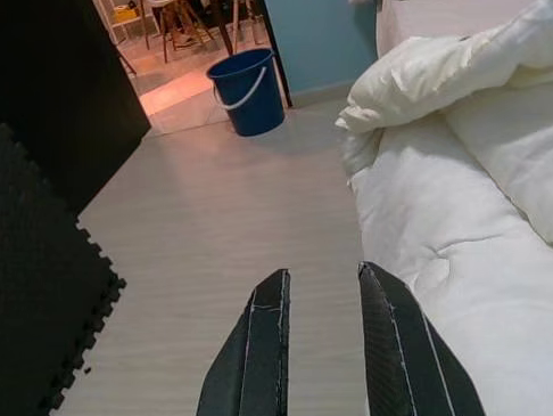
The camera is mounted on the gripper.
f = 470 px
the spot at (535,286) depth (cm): 30.5
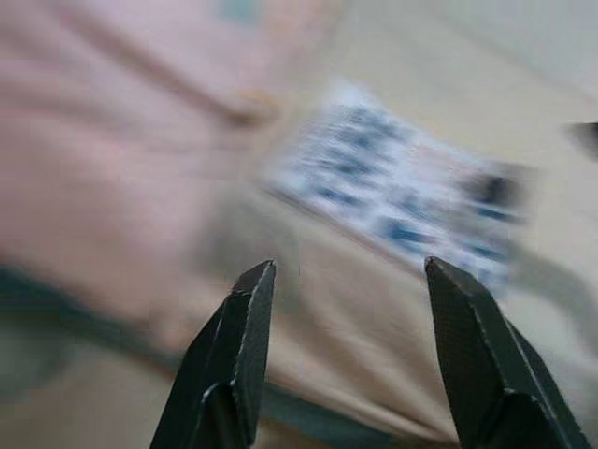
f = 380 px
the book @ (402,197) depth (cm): 30.0
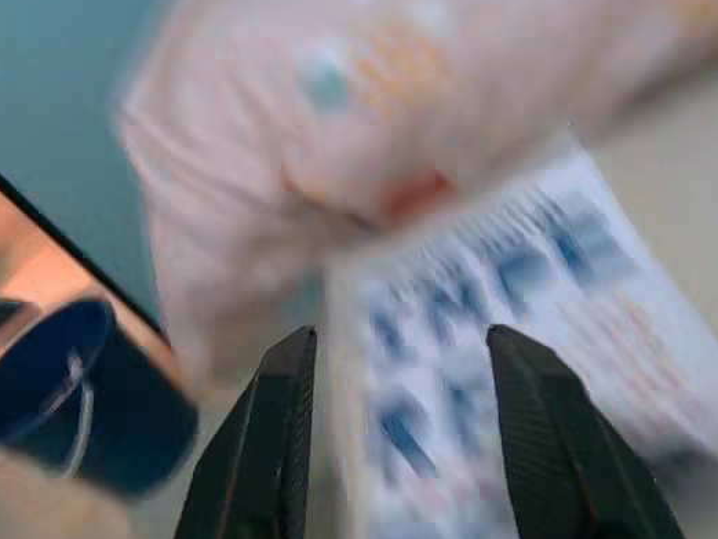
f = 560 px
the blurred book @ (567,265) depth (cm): 23.5
